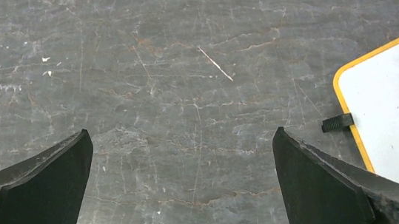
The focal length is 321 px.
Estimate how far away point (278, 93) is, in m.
0.389
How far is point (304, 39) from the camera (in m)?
0.423
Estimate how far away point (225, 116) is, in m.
0.379
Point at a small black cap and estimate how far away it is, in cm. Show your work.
Location: (337, 122)
Endpoints: (322, 128), (352, 118)
Span in the image = √((352 − 322)² + (128 − 118)²) = 32 px
Physical span ≈ 3.2 cm
Depth = focal length × physical span ÷ span in the image = 321 × 3.2 ÷ 32 = 32.1 cm
